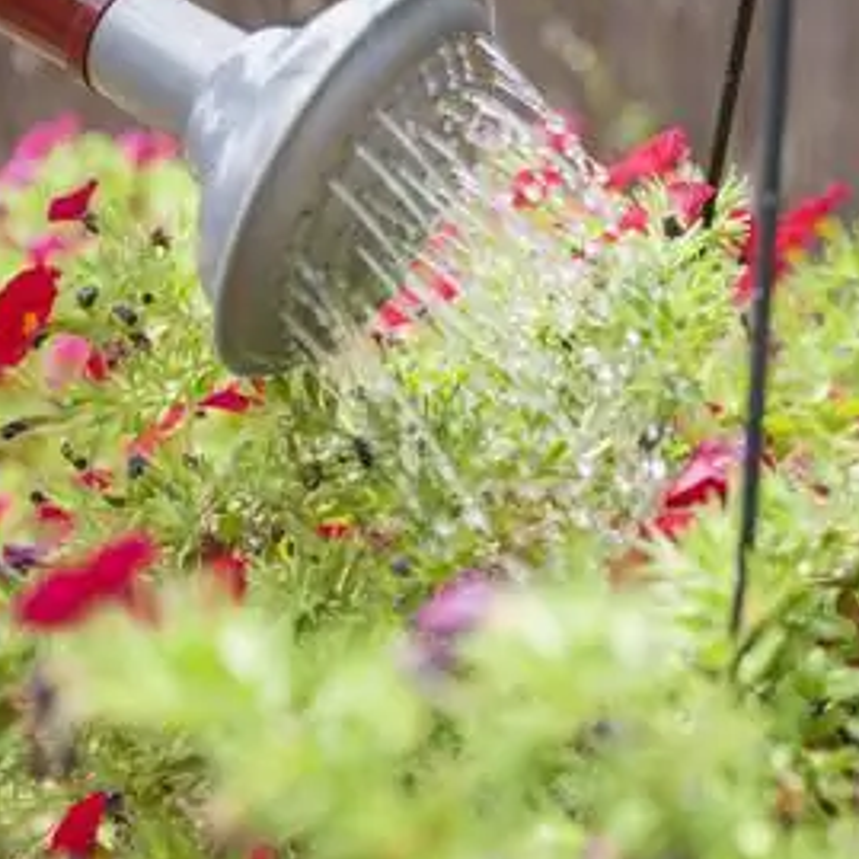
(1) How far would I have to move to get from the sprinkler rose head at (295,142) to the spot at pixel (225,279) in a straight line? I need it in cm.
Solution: A straight line from the sprinkler rose head at (295,142) to the spot at pixel (225,279) would be 4.0 cm long.
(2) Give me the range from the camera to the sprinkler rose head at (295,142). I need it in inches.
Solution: Measured from the camera, the sprinkler rose head at (295,142) is 25.0 in away.
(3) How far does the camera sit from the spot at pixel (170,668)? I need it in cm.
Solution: The spot at pixel (170,668) sits 53.4 cm from the camera.
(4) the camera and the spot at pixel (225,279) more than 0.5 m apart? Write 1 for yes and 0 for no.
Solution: 1
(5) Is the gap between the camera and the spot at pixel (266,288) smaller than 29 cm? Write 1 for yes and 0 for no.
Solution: 0
